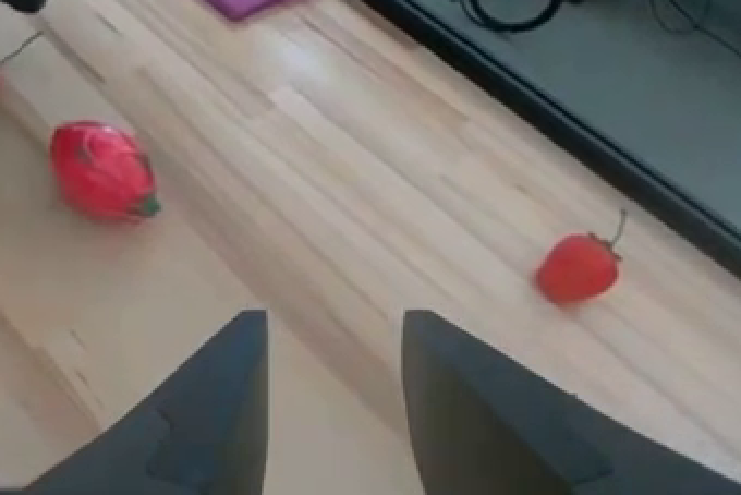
Still short of the red strawberry at 576,273 after the jaws advance 6 inches straight ahead?
1) No
2) Yes
2)
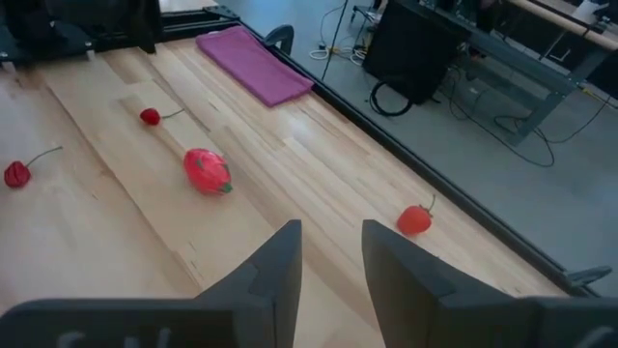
Still short of the green stem at 59,148 after the jaws advance 6.4 inches straight ahead?
1) Yes
2) No
1)
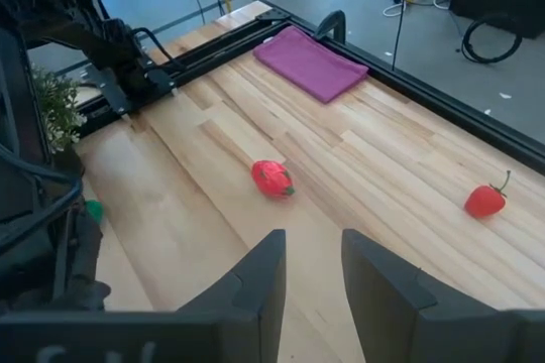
Still short of the small red pepper at 485,202 after the jaws advance 19 inches straight ahead?
1) Yes
2) No
2)
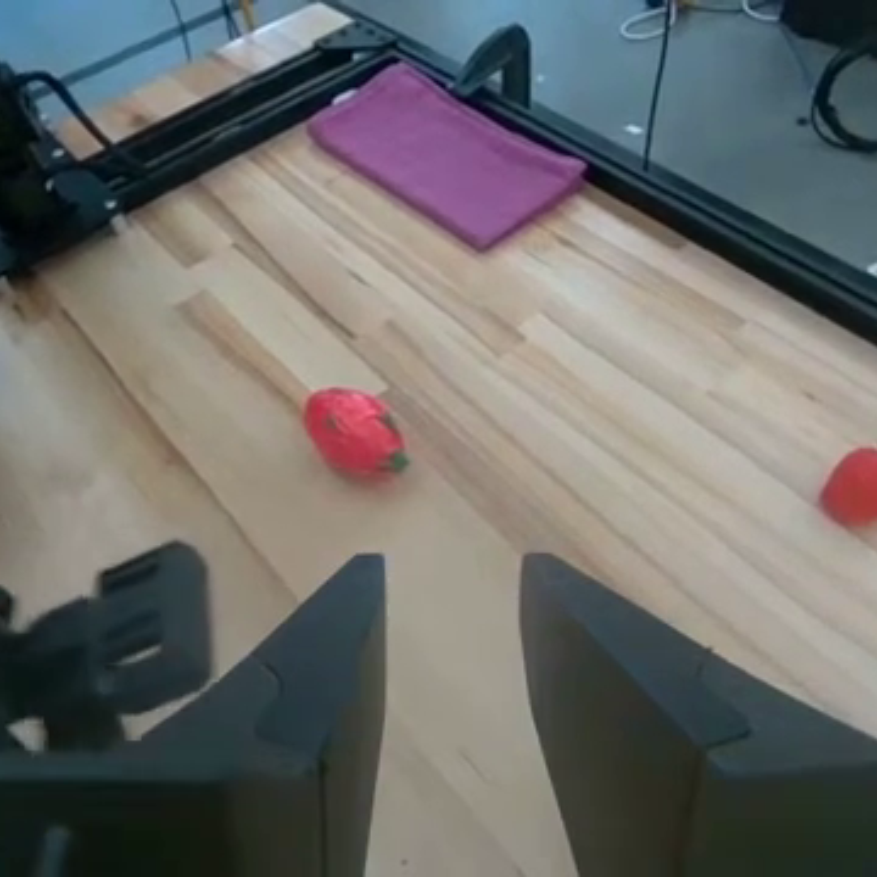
Still short of the small red pepper at 873,486 after the jaws advance 20 inches straight ahead?
1) Yes
2) No
2)
